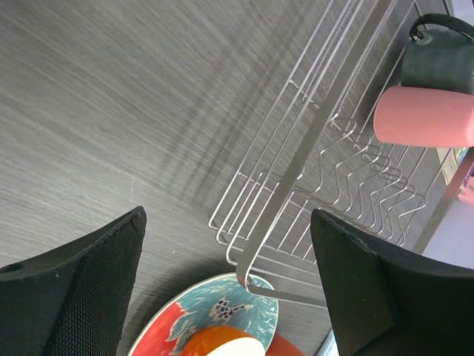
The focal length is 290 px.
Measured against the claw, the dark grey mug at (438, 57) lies right.
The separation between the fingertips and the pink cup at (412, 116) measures 12 inches.
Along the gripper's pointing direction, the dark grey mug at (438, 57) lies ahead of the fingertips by 10 inches.
